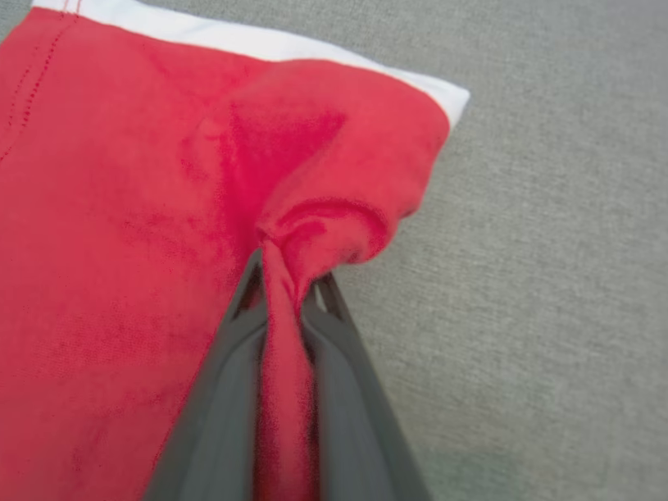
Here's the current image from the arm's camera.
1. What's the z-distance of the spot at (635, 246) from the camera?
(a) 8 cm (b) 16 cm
(b) 16 cm
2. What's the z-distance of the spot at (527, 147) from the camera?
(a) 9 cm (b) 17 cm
(b) 17 cm
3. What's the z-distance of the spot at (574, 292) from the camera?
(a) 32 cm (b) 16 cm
(b) 16 cm
